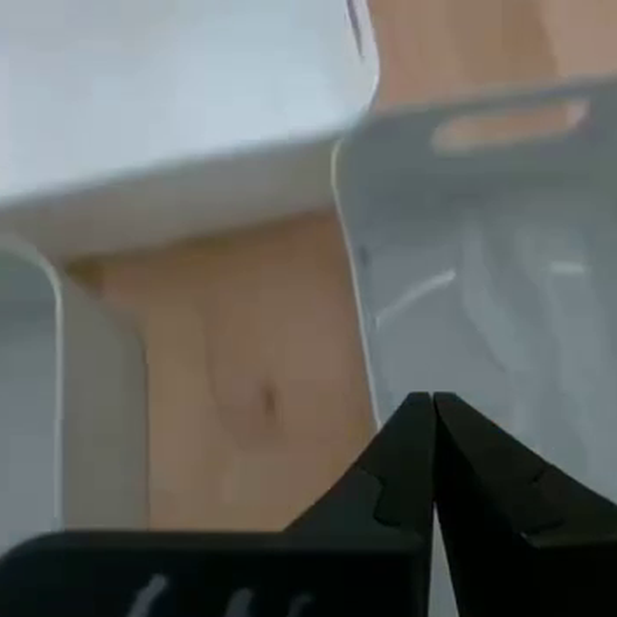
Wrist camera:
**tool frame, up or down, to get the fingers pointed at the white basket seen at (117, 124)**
up

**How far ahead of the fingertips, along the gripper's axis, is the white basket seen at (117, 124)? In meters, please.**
0.193

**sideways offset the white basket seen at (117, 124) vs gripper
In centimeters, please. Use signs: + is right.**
-13.3

